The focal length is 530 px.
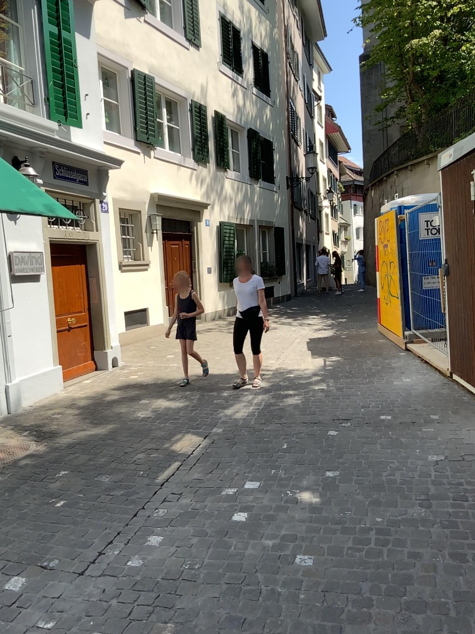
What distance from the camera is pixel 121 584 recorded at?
2.63 m

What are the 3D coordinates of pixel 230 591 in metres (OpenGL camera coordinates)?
(-0.04, -1.31, -2.50)

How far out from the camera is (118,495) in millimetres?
3646

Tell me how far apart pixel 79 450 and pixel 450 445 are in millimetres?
3029

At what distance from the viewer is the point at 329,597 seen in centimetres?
241

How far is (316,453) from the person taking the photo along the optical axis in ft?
13.6

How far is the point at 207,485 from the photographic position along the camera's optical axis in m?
3.72

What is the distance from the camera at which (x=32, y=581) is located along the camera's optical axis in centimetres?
270

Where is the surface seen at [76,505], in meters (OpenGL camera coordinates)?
(-1.08, -1.27, -3.53)

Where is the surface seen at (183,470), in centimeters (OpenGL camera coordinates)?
(-42, -118, -401)

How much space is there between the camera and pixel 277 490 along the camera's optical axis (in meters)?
3.55

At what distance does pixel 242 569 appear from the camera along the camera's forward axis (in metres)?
2.67

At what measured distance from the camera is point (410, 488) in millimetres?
3385

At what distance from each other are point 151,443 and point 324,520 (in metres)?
2.00
